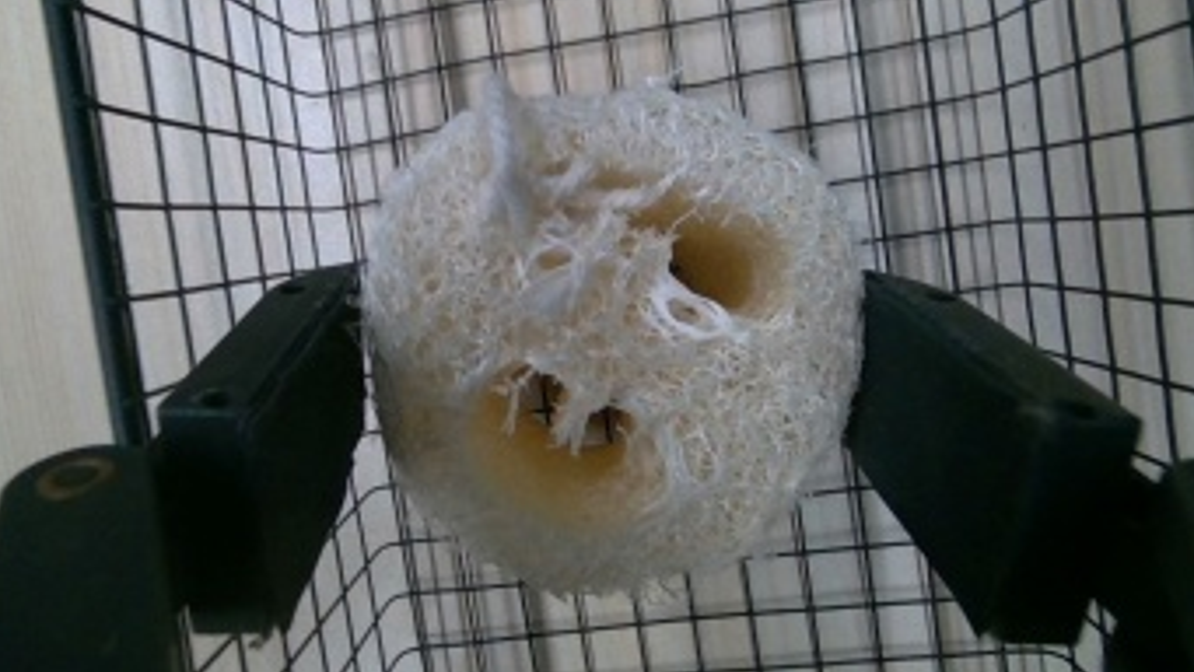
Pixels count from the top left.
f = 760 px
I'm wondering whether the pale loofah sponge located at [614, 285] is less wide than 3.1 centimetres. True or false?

false

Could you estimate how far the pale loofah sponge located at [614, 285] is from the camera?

Roughly 7.3 centimetres from the viewpoint.

